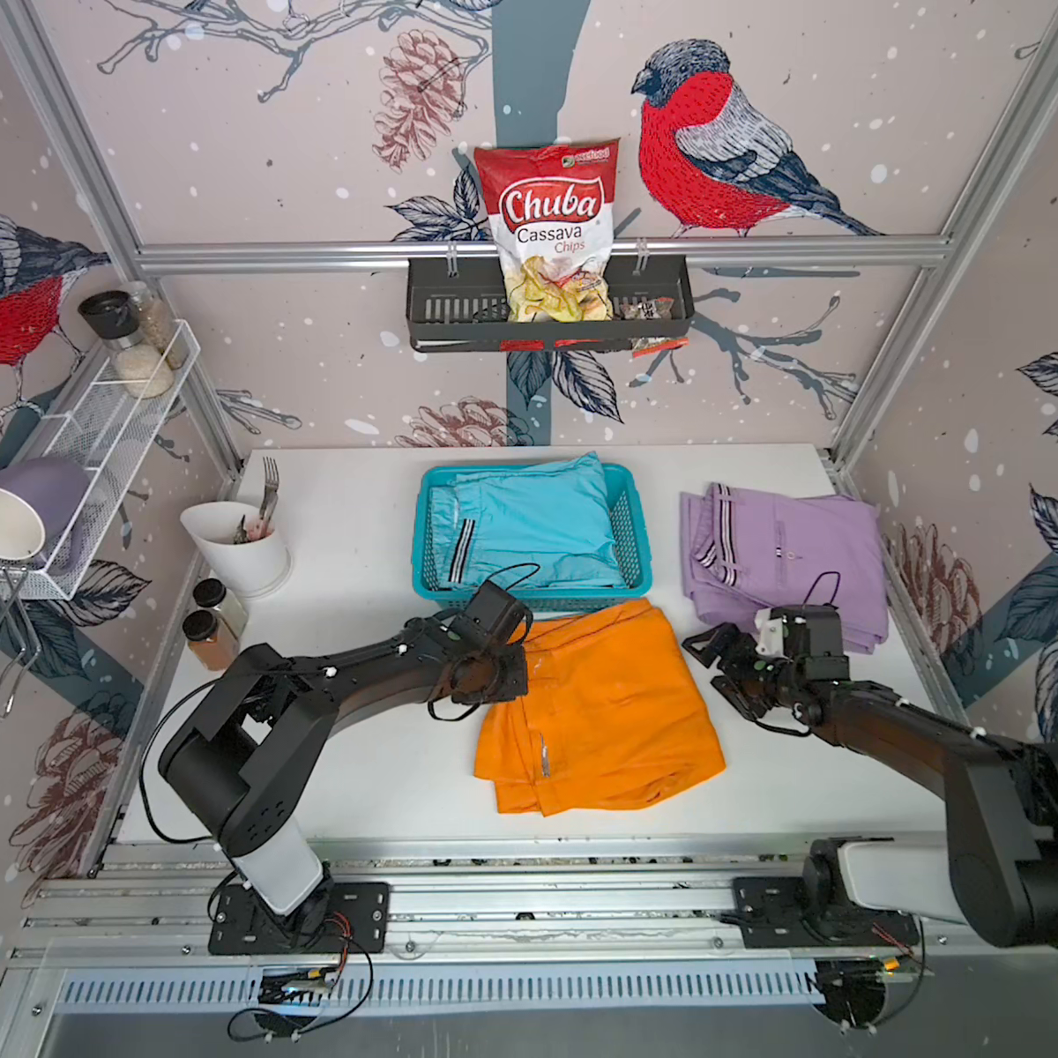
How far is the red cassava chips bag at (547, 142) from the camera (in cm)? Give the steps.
Edges: (474, 148), (620, 137)
True size ≈ 18.4 cm
Size in the image = √((620 − 474)² + (148 − 137)²) = 146 px
Focal length ≈ 640 px
Depth = focal length × true size / size in the image = 640 × 18.4 / 146 = 80.7 cm
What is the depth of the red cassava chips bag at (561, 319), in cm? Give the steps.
Edges: (510, 324), (612, 314)
True size ≈ 14.2 cm
Size in the image = √((612 − 510)² + (324 − 314)²) = 102 px
Depth = focal length × true size / size in the image = 640 × 14.2 / 102 = 89.1 cm
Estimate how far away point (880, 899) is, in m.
0.593
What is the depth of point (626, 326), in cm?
92.6
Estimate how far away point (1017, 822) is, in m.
0.438
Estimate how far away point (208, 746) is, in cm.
47.7
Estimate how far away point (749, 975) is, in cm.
71.3
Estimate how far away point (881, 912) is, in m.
0.684
